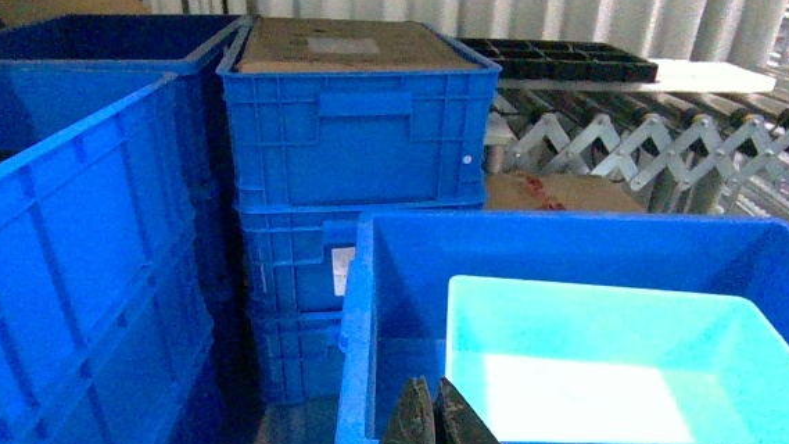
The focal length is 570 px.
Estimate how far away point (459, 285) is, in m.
0.615
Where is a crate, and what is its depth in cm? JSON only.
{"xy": [344, 138], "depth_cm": 65.5}
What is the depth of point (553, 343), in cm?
64.0
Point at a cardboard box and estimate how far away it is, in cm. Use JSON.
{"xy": [283, 45], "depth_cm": 76.0}
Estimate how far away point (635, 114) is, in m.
1.191
